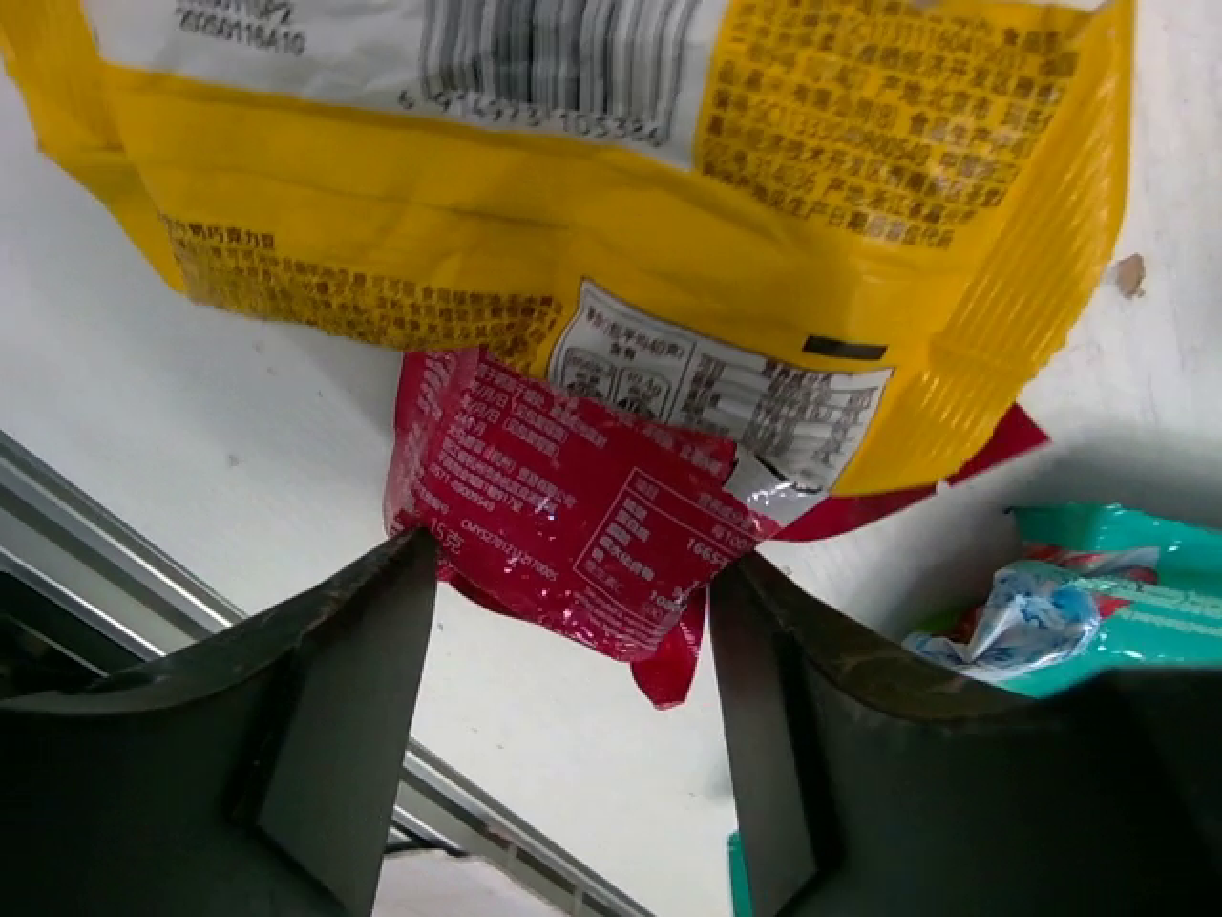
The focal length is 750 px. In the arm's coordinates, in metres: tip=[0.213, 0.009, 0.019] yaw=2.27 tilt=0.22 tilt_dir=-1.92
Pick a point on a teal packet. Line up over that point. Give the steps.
Teal packet: at (1089, 602)
Where the gripper would land: (569, 550)
Error right in the picture ≈ 0.087 m
Error up in the picture ≈ 0.015 m (measured in the arm's xy plane; from this camera angle, the point appears below the landing spot)
Picture right, in the arm's axes = (cos(yaw), sin(yaw)) = (cos(2.27), sin(2.27)) = (-0.644, 0.765)
Picture up, in the arm's axes = (-sin(yaw), cos(yaw)) = (-0.765, -0.644)
Move = error right × picture right + error up × picture up = 0.087 × (-0.644, 0.765) + 0.015 × (-0.765, -0.644) = (-0.068, 0.057) m
Target = tip + move = (0.213, 0.009) + (-0.068, 0.057) = (0.145, 0.066) m
Distance to move = √((-0.068)² + 0.057²) = 0.089 m
Lined up already (within 0.02 m)? 0.089 ≥ 0.02, so no
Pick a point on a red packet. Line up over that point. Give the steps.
Red packet: at (575, 505)
Where the gripper would land: (569, 550)
Error right in the picture ≈ 0.004 m
Error up in the picture ≈ 0.028 m
Picture right, in the arm's axes = (cos(yaw), sin(yaw)) = (cos(2.27), sin(2.27)) = (-0.644, 0.765)
Picture up, in the arm's axes = (-sin(yaw), cos(yaw)) = (-0.765, -0.644)
Move = error right × picture right + error up × picture up = 0.004 × (-0.644, 0.765) + 0.028 × (-0.765, -0.644) = (-0.024, -0.015) m
Target = tip + move = (0.213, 0.009) + (-0.024, -0.015) = (0.189, -0.006) m
Distance to move = √((-0.024)² + (-0.015)²) = 0.028 m
Lined up already (within 0.02 m)? 0.028 ≥ 0.02, so no
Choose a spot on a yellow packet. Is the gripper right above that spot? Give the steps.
Yellow packet: at (575, 191)
Where the gripper would land: (569, 550)
Error right in the picture ≈ 0.006 m
Error up in the picture ≈ 0.079 m
Picture right, in the arm's axes = (cos(yaw), sin(yaw)) = (cos(2.27), sin(2.27)) = (-0.644, 0.765)
Picture up, in the arm's axes = (-sin(yaw), cos(yaw)) = (-0.765, -0.644)
Move = error right × picture right + error up × picture up = 0.006 × (-0.644, 0.765) + 0.079 × (-0.765, -0.644) = (-0.064, -0.046) m
Target = tip + move = (0.213, 0.009) + (-0.064, -0.046) = (0.149, -0.037) m
Distance to move = √((-0.064)² + (-0.046)²) = 0.079 m
Lined up (within 0.02 m)? 0.079 ≥ 0.02, so no
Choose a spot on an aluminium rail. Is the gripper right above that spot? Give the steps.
Aluminium rail: at (115, 526)
Where the gripper would land: (569, 550)
Error right in the picture ≈ -0.119 m
Error up in the picture ≈ -0.023 m (measured in the arm's xy plane; from this camera angle, the point appears above the landing spot)
Picture right, in the arm's axes = (cos(yaw), sin(yaw)) = (cos(2.27), sin(2.27)) = (-0.644, 0.765)
Picture up, in the arm's axes = (-sin(yaw), cos(yaw)) = (-0.765, -0.644)
Move = error right × picture right + error up × picture up = -0.119 × (-0.644, 0.765) + (-0.023) × (-0.765, -0.644) = (0.094, -0.076) m
Target = tip + move = (0.213, 0.009) + (0.094, -0.076) = (0.307, -0.067) m
Distance to move = √(0.094² + (-0.076)²) = 0.121 m
Lined up (within 0.02 m)? 0.121 ≥ 0.02, so no
